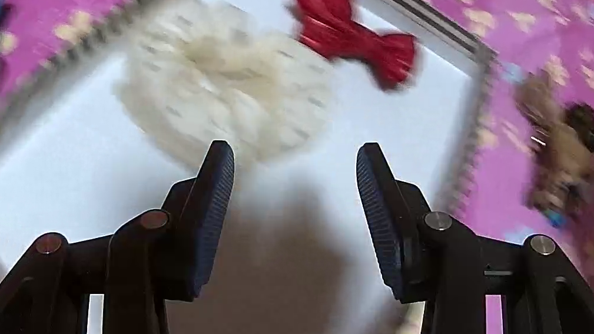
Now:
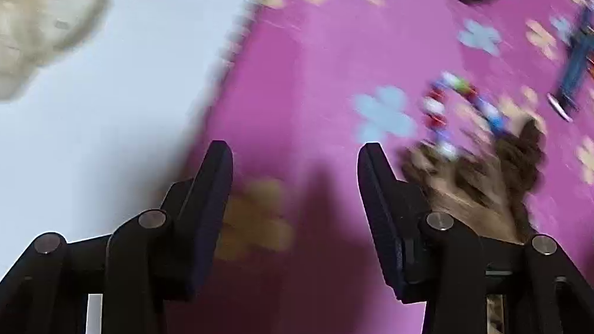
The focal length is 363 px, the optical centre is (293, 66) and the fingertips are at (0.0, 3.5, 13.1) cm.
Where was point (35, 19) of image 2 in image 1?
[274, 121]
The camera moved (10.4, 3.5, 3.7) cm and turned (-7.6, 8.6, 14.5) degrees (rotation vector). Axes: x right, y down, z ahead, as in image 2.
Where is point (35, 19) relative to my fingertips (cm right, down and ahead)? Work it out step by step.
In image 1: (274, 121)
Lens distortion: too large to triangulate
Estimated depth ≈ 15.4 cm
Right of the camera ≈ -13.5 cm
Down from the camera ≈ -2.5 cm
Offset = (right, down, depth) - fingertips = (-13.5, -2.5, 15.4) - (0.0, 3.5, 13.1) = (-13.5, -6.0, 2.3) cm
Would the fingertips close on that exact spot? no
